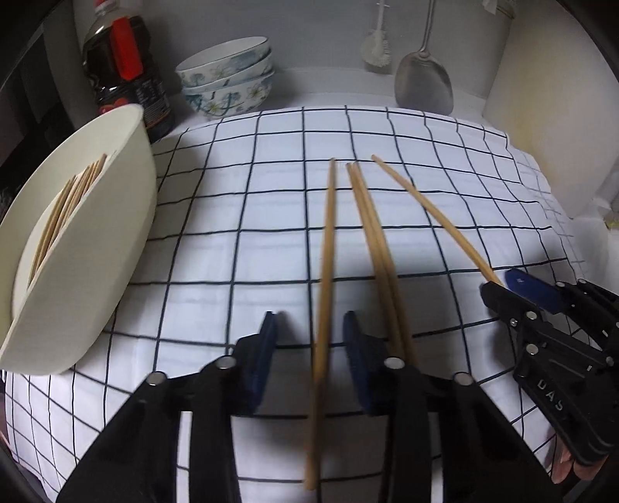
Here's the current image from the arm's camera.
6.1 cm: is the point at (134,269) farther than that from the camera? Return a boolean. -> True
